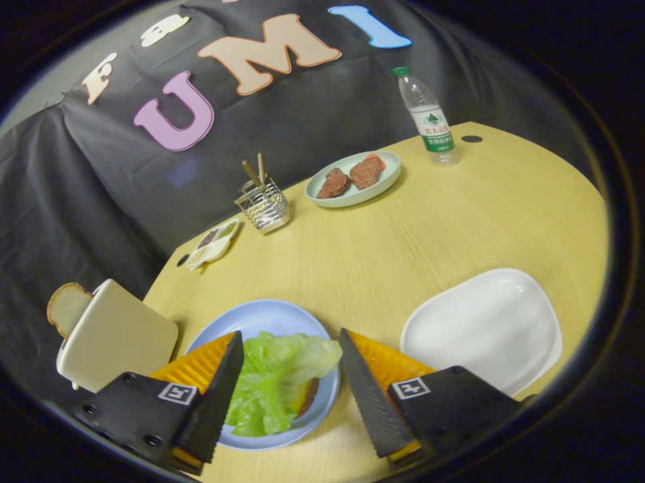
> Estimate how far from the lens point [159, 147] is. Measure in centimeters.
58.0 cm
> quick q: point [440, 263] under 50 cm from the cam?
Yes
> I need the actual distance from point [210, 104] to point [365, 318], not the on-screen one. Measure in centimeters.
79.8 cm
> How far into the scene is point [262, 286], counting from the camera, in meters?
0.318 m
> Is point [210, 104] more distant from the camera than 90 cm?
No
